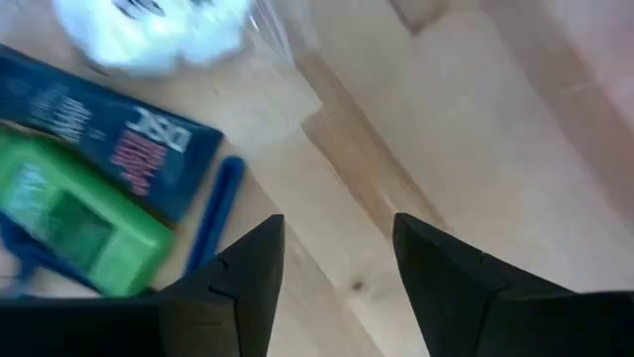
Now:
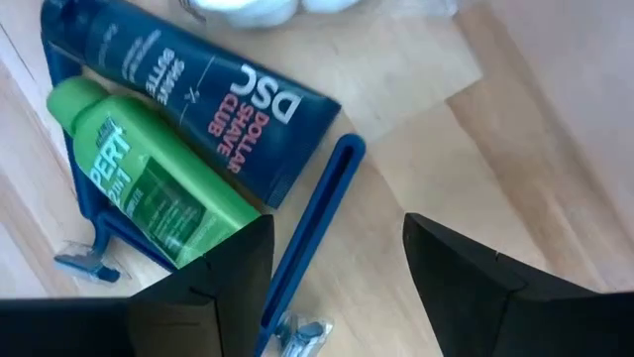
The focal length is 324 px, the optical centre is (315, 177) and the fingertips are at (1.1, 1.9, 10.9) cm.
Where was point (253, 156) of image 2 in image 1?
[155, 180]
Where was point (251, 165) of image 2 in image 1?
[154, 187]
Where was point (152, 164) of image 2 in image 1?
[66, 195]
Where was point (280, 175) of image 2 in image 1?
[181, 193]
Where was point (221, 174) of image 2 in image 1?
[129, 197]
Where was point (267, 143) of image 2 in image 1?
[167, 169]
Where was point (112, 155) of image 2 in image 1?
[27, 189]
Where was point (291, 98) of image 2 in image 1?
[183, 132]
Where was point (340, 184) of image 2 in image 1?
[226, 196]
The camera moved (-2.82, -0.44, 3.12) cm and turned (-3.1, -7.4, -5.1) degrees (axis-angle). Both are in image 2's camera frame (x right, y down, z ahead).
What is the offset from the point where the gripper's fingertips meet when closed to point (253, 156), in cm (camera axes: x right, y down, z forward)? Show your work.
Same point in image 1: (155, 180)
Lens distortion: small
Corrected for the turn = (155, 180) rotated by (3.1, 7.4, 5.1) degrees = (205, 151)
Disparity in x = 205 - 253 = -48 px
Pixels from centre = 205 - 315 = -110 px
Depth = (focal length * move right - pixels from centre * move ahead) / disparity = (324 * (-2.82) - (-110) * 3.12) / (-48) = (-913.68 - (-343.2)) / (-48) = -570.48 / (-48) = 11.9 cm
Right of the camera = (x - centre x) * depth / focal length = (253 - 315) * 11.9 / 324 = -2.3 cm
Down from the camera = (y - centre y) * depth / focal length = (156 - 177) * 11.9 / 324 = -0.8 cm
From the fingertips = (right, down, depth) - fingertips = (-2.3, -0.8, 11.9) - (1.1, 1.9, 10.9) = (-3.4, -2.7, 1.0) cm
Between the fingers? no
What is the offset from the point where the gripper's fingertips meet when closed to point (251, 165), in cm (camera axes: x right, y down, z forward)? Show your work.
Same point in image 1: (154, 187)
Lens distortion: small
Corrected for the turn = (154, 187) rotated by (3.1, 7.4, 5.1) degrees = (204, 158)
Disparity in x = 204 - 251 = -47 px
Pixels from centre = 204 - 315 = -111 px
Depth = (focal length * move right - pixels from centre * move ahead) / disparity = (324 * (-2.82) - (-111) * 3.12) / (-47) = (-913.68 - (-346.32)) / (-47) = -567.36 / (-47) = 12.1 cm
Right of the camera = (x - centre x) * depth / focal length = (251 - 315) * 12.1 / 324 = -2.4 cm
Down from the camera = (y - centre y) * depth / focal length = (165 - 177) * 12.1 / 324 = -0.4 cm
From the fingertips = (right, down, depth) - fingertips = (-2.4, -0.4, 12.1) - (1.1, 1.9, 10.9) = (-3.5, -2.3, 1.2) cm
Between the fingers? no
